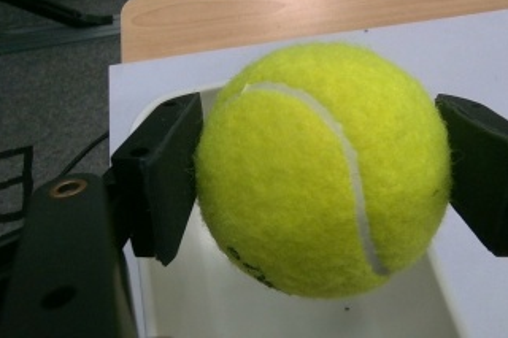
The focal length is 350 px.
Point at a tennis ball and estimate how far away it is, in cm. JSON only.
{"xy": [321, 156], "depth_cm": 7.5}
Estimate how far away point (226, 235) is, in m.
0.089
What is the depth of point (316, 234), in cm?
7.8
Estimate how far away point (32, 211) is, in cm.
6.6
